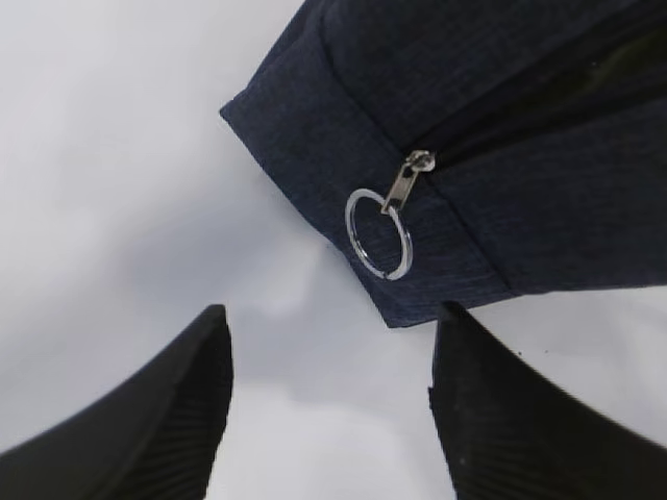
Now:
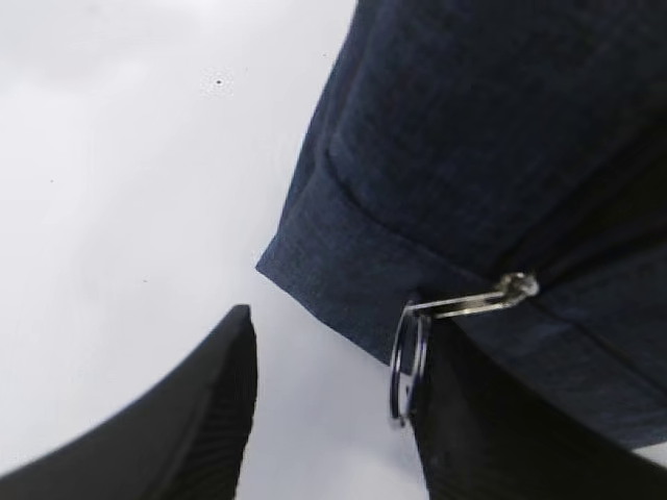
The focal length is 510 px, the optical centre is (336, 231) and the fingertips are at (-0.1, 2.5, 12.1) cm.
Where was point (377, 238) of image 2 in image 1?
[336, 97]
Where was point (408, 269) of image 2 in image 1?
[348, 130]
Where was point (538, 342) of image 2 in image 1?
[420, 213]
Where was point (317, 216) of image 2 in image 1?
[296, 67]
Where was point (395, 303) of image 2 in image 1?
[329, 160]
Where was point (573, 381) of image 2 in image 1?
[435, 247]
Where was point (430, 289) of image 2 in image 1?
[360, 152]
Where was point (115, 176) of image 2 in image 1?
out of view
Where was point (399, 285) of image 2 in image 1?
[336, 145]
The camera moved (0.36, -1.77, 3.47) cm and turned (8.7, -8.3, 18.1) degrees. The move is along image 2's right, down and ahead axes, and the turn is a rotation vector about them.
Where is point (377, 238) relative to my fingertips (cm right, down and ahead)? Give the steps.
Match in image 1: (336, 97)
Lens distortion: small
Corrected for the turn = (336, 97) rotated by (-8.7, 8.3, -18.1) degrees = (379, 171)
Disparity in y = 171 - 238 = -67 px
Pixels from centre = 171 - 231 = -60 px
Depth = (focal length · move down - pixels from centre · move ahead) / disparity = (510 · (-1.77) - (-60) · 3.47) / (-67) = (-902.7 - (-208.2)) / (-67) = -694.5 / (-67) = 10.4 cm
Right of the camera = (x - centre x) · depth / focal length = (377 - 336) · 10.4 / 510 = 0.8 cm
Down from the camera = (y - centre y) · depth / focal length = (238 - 231) · 10.4 / 510 = 0.1 cm
From the fingertips = (right, down, depth) - fingertips = (0.8, 0.1, 10.4) - (-0.1, 2.5, 12.1) = (0.9, -2.4, -1.7) cm
Between the fingers? no
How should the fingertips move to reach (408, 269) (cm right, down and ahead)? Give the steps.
Match in image 1: (348, 130)
Lens distortion: small
Corrected for the turn = (348, 130) rotated by (-8.7, 8.3, -18.1) degrees = (401, 197)
Disparity in y = 197 - 269 = -72 px
Pixels from centre = 197 - 231 = -34 px
Depth = (focal length · move down - pixels from centre · move ahead) / disparity = (510 · (-1.77) - (-34) · 3.47) / (-72) = (-902.7 - (-117.98)) / (-72) = -784.72 / (-72) = 10.9 cm
Right of the camera = (x - centre x) · depth / focal length = (408 - 336) · 10.9 / 510 = 1.5 cm
Down from the camera = (y - centre y) · depth / focal length = (269 - 231) · 10.9 / 510 = 0.8 cm
From the fingertips = (right, down, depth) - fingertips = (1.5, 0.8, 10.9) - (-0.1, 2.5, 12.1) = (1.6, -1.7, -1.2) cm
Between the fingers? no
